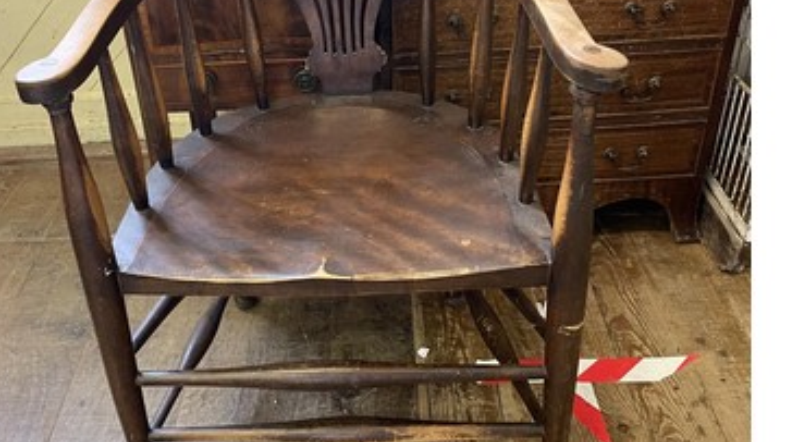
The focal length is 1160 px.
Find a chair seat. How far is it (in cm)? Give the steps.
Position in the image: (336, 205)
Edge pixels: (127, 214), (541, 210)
Size in pixels = √((541 − 127)² + (214 − 210)²) = 414 px
Real size ≈ 51.5 cm
Depth = focal length × real size / size in pixels = 1160 × 51.5 / 414 = 144.3 cm
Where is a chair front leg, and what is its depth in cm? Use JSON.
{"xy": [565, 305], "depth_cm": 135.3}
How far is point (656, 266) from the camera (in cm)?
198.9
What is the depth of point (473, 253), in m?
1.35
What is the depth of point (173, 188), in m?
1.51
